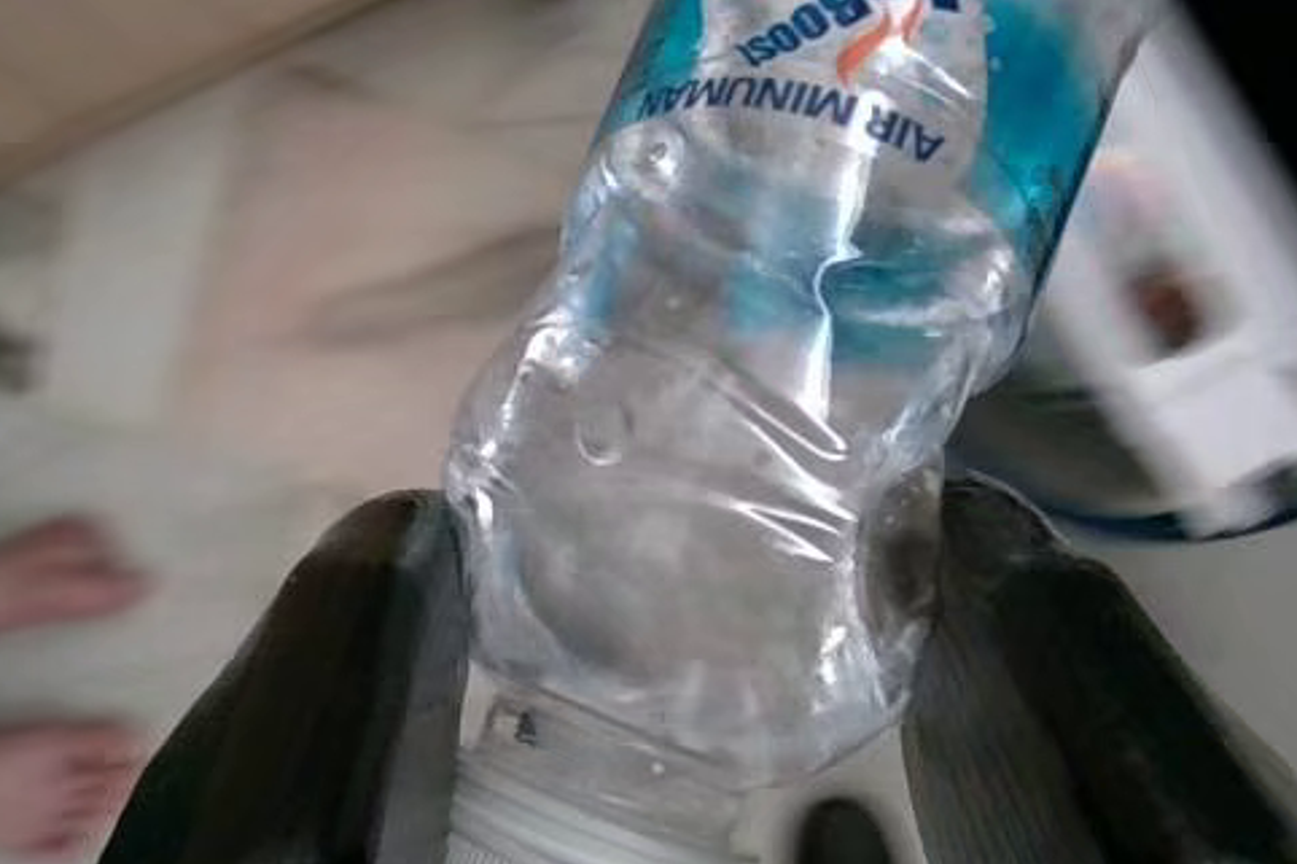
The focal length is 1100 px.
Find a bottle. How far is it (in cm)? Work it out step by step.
Location: (905, 6)
Edges: (546, 287), (945, 433)
Size in the image = sqrt((945 - 546)**2 + (433 - 287)**2) = 425 px
Real size ~ 3.9 cm
Depth = focal length * real size / size in the image = 1100 * 3.9 / 425 = 10.1 cm
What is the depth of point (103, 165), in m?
0.844
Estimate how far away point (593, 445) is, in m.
0.095
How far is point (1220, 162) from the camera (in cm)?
40.7
